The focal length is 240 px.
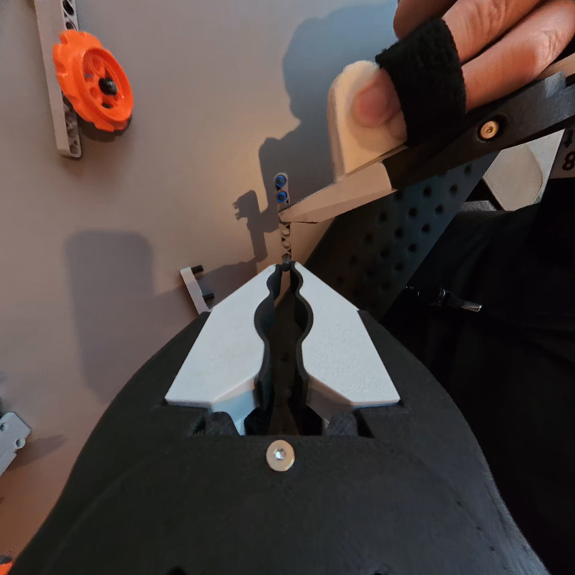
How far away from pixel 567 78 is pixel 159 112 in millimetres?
198

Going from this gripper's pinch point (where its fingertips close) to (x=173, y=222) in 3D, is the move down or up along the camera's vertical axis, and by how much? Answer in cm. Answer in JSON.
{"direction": "up", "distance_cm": 3.3}

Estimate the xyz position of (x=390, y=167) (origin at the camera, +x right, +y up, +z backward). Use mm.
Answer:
(47, 54, -109)

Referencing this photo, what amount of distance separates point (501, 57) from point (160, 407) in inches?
6.21

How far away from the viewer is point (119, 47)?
5.51 inches

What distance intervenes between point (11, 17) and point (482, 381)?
1.371 feet

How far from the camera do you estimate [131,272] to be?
0.573 ft

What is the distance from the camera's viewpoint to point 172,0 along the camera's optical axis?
142 millimetres

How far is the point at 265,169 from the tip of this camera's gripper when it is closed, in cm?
8.4

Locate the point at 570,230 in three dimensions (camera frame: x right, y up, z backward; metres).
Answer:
(0.152, 0.031, -0.130)

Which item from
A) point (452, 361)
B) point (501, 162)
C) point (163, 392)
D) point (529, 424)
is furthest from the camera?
point (501, 162)

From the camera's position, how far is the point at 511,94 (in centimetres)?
9.2

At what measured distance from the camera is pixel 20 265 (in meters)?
0.153

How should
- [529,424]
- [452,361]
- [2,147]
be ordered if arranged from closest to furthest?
1. [2,147]
2. [529,424]
3. [452,361]

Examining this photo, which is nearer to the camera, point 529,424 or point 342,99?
point 342,99

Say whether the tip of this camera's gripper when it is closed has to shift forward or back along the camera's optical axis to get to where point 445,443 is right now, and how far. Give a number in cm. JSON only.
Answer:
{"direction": "back", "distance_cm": 9.8}

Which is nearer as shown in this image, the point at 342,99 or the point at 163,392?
the point at 163,392

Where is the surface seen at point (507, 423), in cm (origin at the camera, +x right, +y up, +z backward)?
(19.8, -12.2, -21.7)

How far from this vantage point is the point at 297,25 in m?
0.165

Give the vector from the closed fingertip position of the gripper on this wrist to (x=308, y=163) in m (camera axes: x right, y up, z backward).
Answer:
(0.017, 0.085, -0.041)

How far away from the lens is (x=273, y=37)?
162 mm

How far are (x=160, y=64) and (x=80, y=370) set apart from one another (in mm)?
216

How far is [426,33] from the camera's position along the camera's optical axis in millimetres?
85

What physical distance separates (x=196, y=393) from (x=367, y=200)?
113mm

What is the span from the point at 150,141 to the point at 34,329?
0.492ft

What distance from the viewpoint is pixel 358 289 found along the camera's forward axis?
219 mm

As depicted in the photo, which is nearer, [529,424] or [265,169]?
[265,169]
